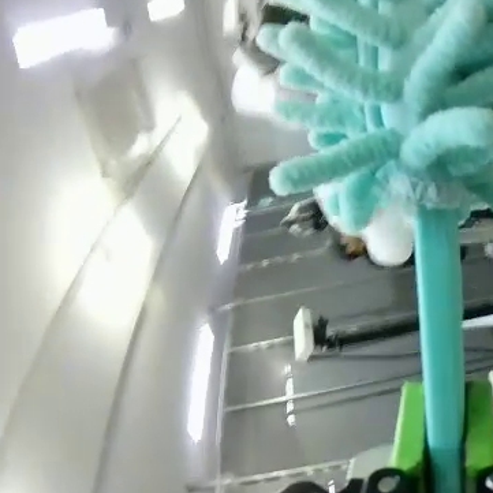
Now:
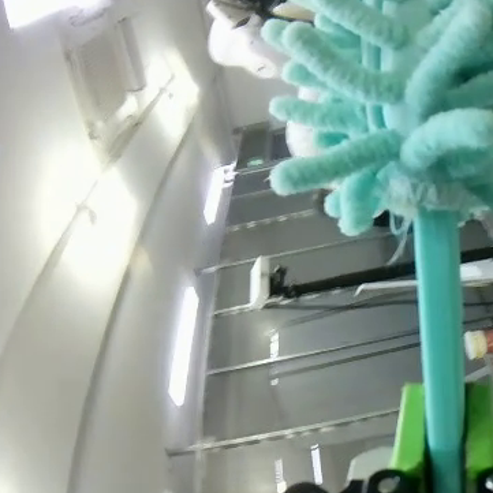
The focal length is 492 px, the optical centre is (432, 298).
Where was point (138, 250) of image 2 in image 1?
[153, 288]
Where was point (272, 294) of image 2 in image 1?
[316, 345]
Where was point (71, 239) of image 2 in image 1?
[87, 278]
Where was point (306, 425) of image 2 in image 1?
[326, 462]
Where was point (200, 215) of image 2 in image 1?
[213, 253]
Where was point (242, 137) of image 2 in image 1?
[252, 175]
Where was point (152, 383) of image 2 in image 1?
[169, 421]
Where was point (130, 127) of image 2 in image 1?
[142, 166]
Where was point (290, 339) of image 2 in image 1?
[308, 377]
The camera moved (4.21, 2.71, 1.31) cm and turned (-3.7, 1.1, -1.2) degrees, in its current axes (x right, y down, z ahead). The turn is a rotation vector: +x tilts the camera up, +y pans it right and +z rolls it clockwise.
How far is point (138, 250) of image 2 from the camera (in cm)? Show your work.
Same point in image 1: (153, 288)
Lens distortion: too large to triangulate
Depth by eye: about 271.1 cm
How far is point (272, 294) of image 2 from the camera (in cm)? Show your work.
Same point in image 1: (316, 345)
Lens distortion: too large to triangulate
Depth by eye: about 58.8 cm
